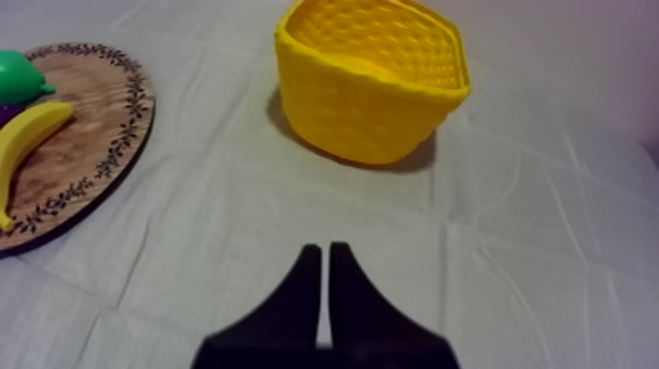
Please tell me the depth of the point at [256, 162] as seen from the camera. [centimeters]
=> 34.4 cm.
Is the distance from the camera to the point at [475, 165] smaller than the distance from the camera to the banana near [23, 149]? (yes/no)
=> No.
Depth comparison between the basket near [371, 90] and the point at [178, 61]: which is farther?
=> The point at [178, 61].
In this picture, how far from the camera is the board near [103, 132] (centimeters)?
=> 31.2 cm.
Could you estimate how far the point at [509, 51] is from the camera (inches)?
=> 23.8 in.
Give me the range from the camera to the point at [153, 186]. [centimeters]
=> 29.8 cm.
